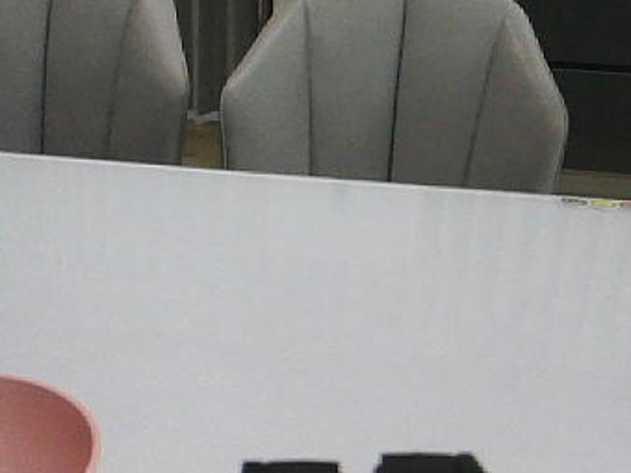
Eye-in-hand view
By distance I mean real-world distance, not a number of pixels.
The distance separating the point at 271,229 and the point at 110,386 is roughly 28.3 centimetres.
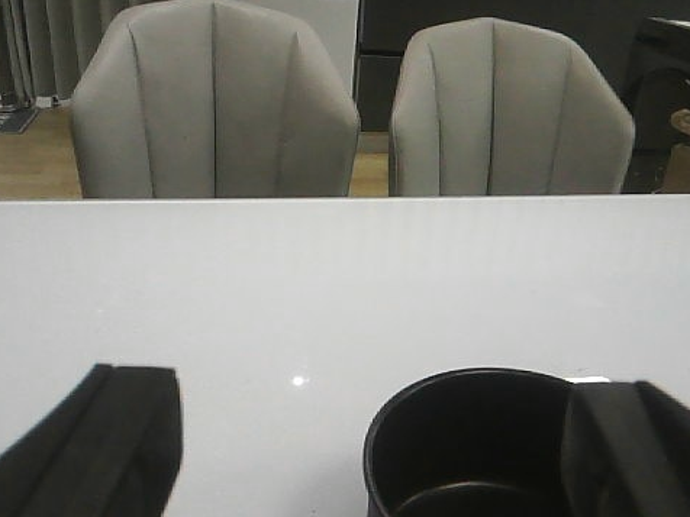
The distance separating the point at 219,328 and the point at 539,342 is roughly 28.1 centimetres.
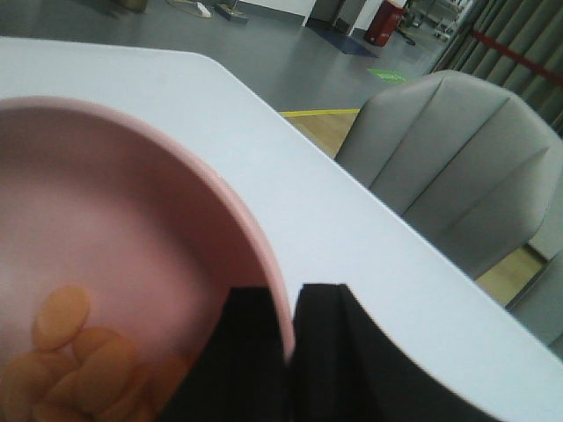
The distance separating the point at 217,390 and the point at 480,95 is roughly 111.2 centimetres.
